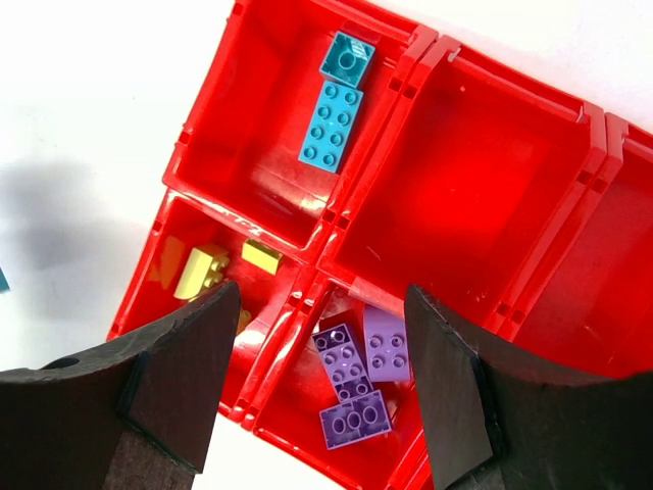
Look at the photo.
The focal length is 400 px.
Q1. Looking at this photo, would you say the spot at (509, 321) is nearer to the camera than the spot at (61, 245)? Answer yes or no.
A1. yes

Q2. Determine the distance from the pale yellow bricks at (205, 270) to the purple bricks at (357, 379). Report lengths in inches.
A2. 6.1 inches

Q3. If I'm looking through this camera, how far away is the pale yellow bricks at (205, 270)? Report lengths in inches.
A3. 13.0 inches

Q4. Which is the far one, the spot at (575, 300) or the spot at (72, 190)?
A4. the spot at (72, 190)

Q5. Give me the depth of the purple bricks at (357, 379). Report lengths in inches.
A5. 13.1 inches

Q6. From this vantage point, how far off is the spot at (320, 456)? Report lengths in inches.
A6. 12.9 inches

